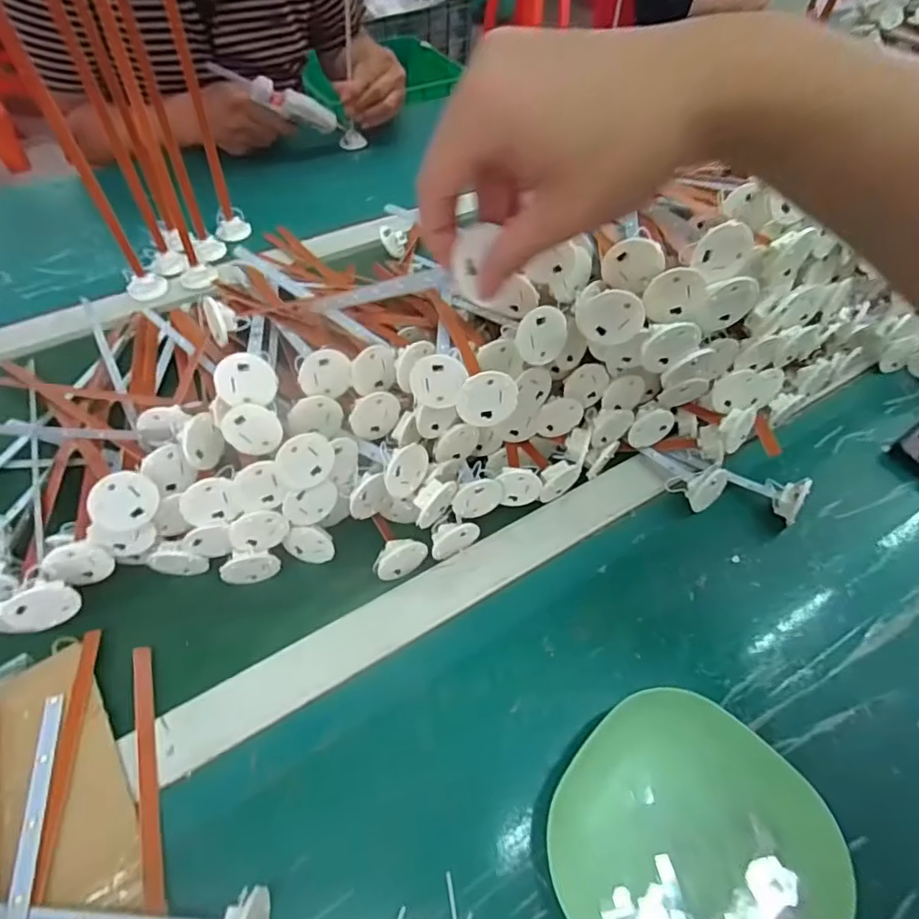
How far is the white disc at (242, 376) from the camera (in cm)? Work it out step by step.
Opposite edges: (213, 380), (278, 380)
Physical size ≈ 4.3 cm
Size in pixels = 278 - 213 = 65 px
Focal length ≈ 550 px
Depth = focal length * physical size / size in pixels = 550 * 4.3 / 65 = 36.4 cm
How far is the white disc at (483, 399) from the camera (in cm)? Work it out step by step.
Opposite edges: (457, 399), (518, 399)
Physical size ≈ 3.7 cm
Size in pixels = 518 - 457 = 61 px
Depth = focal length * physical size / size in pixels = 550 * 3.7 / 61 = 33.4 cm
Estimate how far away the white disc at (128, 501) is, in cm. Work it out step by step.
Opposite edges: (86, 500), (160, 500)
Physical size ≈ 4.6 cm
Size in pixels = 160 - 86 = 74 px
Depth = focal length * physical size / size in pixels = 550 * 4.6 / 74 = 34.2 cm
